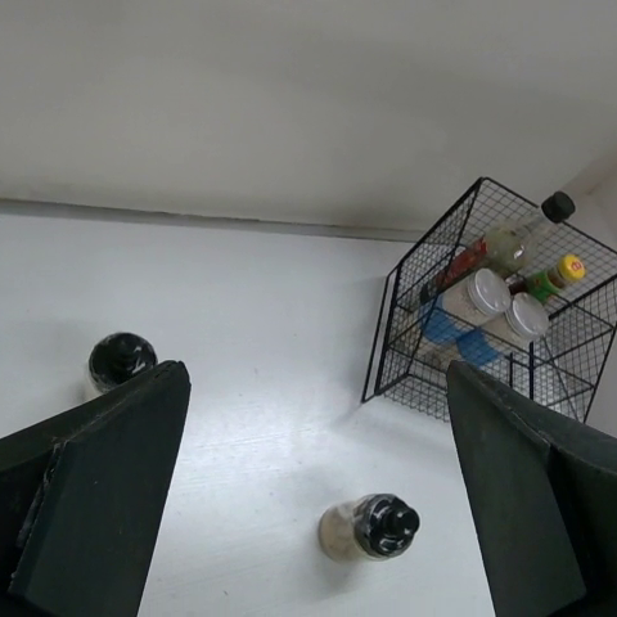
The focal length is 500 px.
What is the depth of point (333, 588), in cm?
53.9
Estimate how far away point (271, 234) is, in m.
0.726
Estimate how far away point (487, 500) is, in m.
0.111
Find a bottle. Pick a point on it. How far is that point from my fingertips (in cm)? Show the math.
Where the fingertips would meet: pixel (316, 370), depth ≈ 14.9 cm
Bottle: pixel (505, 250), depth ≈ 60.4 cm
Ahead = object depth - fingertip depth = 60.4 - 14.9 = 45.5 cm
Right of the fingertips ≈ 21.0 cm
Down from the fingertips ≈ -9.5 cm
Total distance = √(ahead² + right² + down²) = √(45.5² + 21.0² + (-9.5)²) = 51.0 cm
